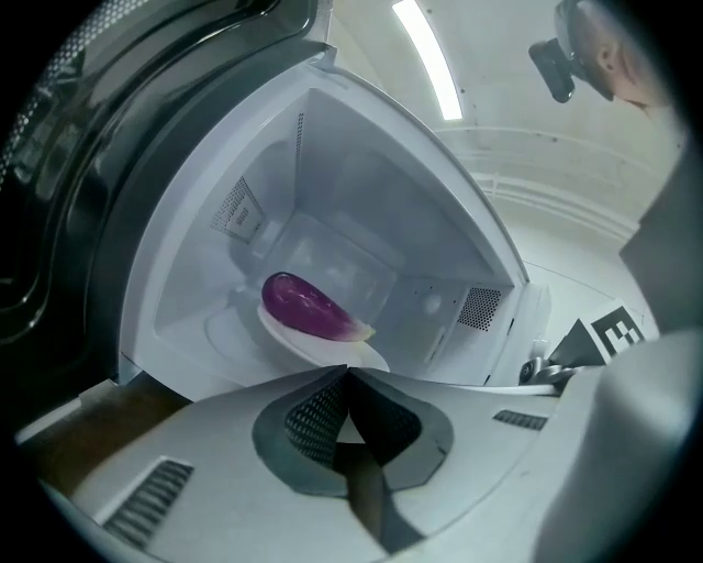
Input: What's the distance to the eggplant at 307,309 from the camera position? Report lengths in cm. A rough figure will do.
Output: 15cm
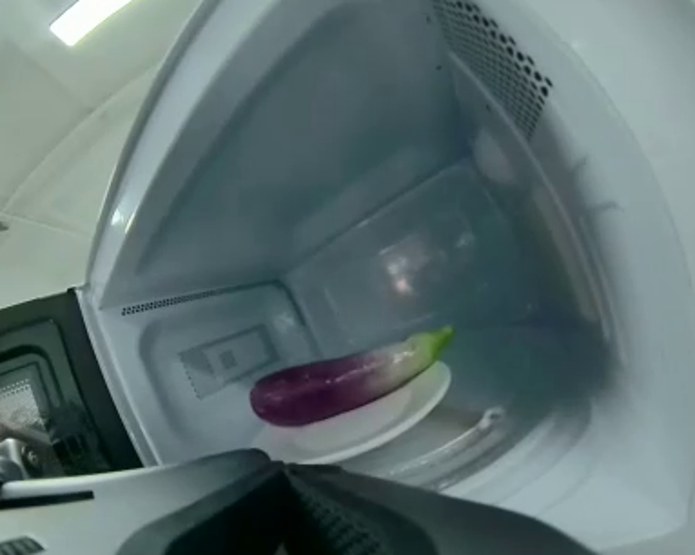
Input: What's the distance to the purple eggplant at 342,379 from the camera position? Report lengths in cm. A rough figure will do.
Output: 18cm
